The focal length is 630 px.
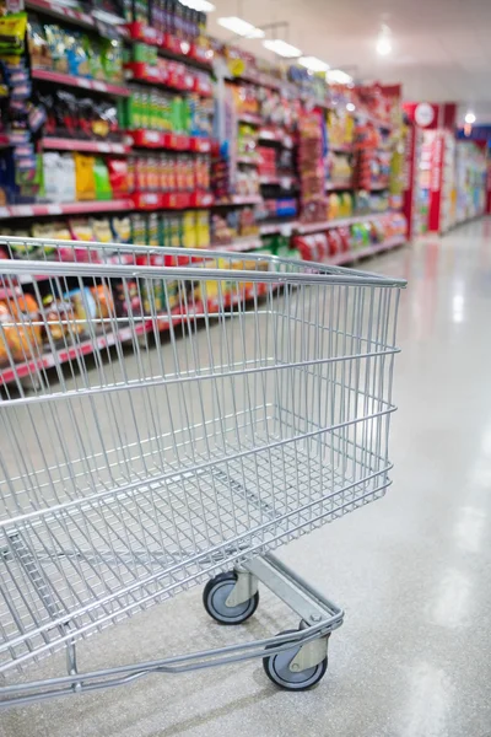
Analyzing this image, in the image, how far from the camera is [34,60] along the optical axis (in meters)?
3.50

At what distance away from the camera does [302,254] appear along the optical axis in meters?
7.52

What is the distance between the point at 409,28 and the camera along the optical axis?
10.2m

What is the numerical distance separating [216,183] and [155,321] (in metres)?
4.61

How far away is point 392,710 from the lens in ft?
4.94

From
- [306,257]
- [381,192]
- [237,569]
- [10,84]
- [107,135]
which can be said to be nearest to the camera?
[237,569]

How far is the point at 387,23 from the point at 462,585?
33.4 feet

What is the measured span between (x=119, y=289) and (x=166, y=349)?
536mm

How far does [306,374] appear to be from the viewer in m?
1.59

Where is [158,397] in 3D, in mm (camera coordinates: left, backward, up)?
(458, -3346, -153)

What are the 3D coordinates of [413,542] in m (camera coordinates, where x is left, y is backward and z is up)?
(-0.59, -2.21, -0.61)

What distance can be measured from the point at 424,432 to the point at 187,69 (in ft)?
11.7

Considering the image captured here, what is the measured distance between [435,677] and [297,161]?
21.8 feet

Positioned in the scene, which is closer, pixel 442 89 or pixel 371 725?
pixel 371 725

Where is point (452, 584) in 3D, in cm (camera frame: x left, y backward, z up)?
(-65, -199, -68)

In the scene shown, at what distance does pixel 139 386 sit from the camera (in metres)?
1.24

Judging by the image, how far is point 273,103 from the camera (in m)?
6.50

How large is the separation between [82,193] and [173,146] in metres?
1.05

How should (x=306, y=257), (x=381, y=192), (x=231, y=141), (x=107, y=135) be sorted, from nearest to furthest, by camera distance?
(x=107, y=135), (x=231, y=141), (x=306, y=257), (x=381, y=192)

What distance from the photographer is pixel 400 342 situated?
494cm

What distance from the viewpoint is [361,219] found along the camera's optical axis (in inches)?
390

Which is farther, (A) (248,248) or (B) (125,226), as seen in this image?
(A) (248,248)
